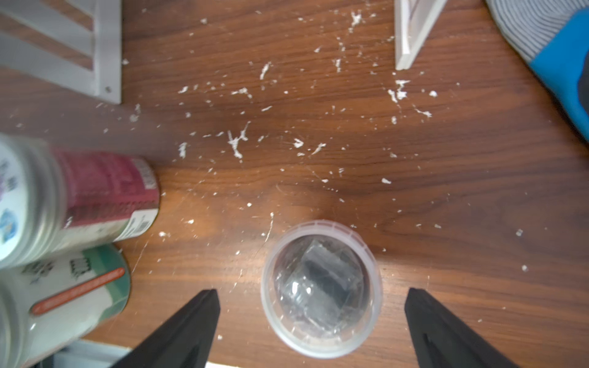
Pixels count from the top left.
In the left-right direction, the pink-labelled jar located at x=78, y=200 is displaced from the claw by 17 centimeters left.
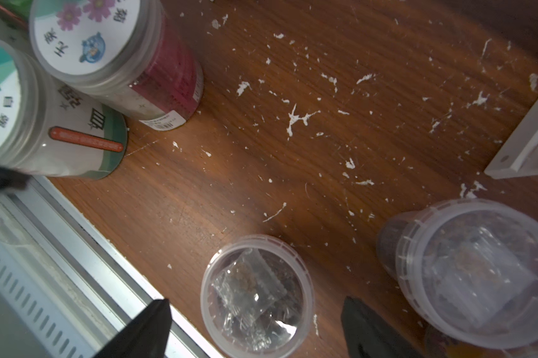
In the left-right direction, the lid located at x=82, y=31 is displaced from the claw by 11 centimeters left.
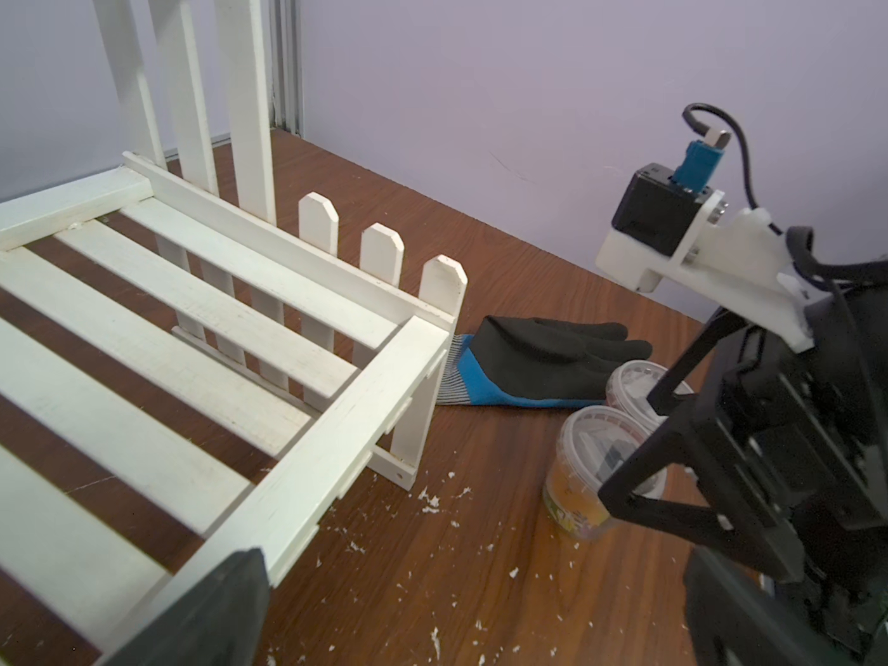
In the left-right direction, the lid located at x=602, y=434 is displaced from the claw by 10 centimeters right.
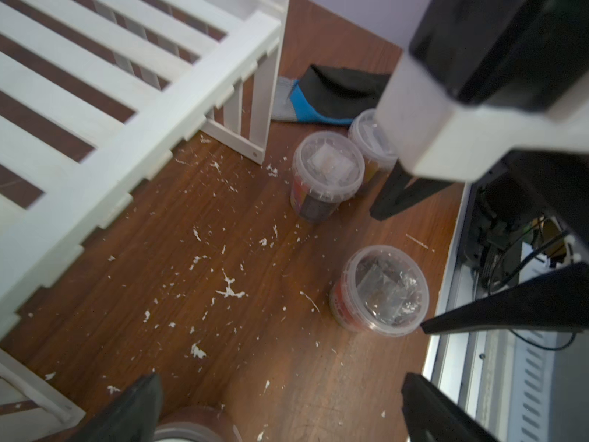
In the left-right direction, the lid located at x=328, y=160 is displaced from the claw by 5 centimeters right.
